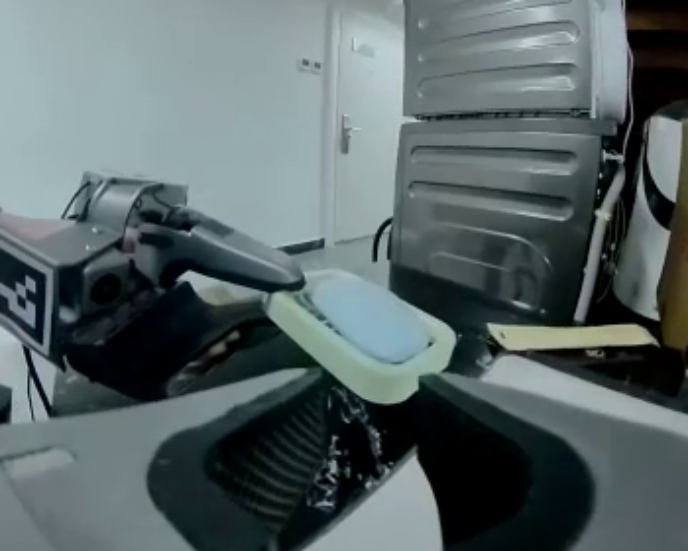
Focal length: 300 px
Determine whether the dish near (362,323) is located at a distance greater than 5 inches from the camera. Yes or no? yes
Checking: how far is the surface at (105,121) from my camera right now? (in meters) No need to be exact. 1.36 meters
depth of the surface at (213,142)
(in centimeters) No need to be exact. 184 centimeters
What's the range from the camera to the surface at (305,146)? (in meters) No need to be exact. 2.33 meters
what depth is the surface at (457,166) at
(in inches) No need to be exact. 26 inches
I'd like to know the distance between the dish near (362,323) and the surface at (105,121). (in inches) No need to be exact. 81 inches
